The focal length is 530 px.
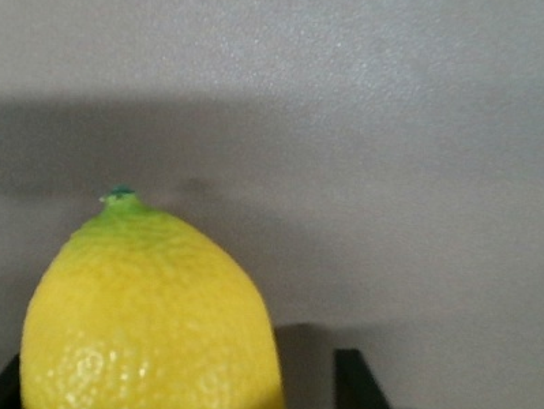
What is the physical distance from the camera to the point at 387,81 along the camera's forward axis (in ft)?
0.526

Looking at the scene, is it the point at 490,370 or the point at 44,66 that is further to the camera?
the point at 490,370

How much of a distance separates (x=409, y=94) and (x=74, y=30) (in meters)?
0.102

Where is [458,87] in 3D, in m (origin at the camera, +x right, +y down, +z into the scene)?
(0.056, -0.036, 0.163)

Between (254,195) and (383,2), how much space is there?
0.069 m

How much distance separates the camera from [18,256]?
0.515 ft

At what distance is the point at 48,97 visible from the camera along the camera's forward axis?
14.9 centimetres

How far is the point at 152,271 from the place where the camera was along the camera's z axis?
0.120m

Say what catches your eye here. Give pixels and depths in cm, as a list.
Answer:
- lemon (147, 353): 11.1 cm

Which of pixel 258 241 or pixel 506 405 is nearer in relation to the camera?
pixel 258 241

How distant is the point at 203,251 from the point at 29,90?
72 millimetres

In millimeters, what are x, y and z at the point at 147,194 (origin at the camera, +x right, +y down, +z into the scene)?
(-38, -3, 158)

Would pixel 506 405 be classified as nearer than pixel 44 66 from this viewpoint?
No

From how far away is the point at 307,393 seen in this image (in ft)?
0.586

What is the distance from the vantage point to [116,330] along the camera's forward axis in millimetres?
112

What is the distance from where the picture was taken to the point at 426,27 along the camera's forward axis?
0.519 ft

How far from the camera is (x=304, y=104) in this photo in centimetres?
15.8

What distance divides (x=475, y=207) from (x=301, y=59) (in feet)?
0.236
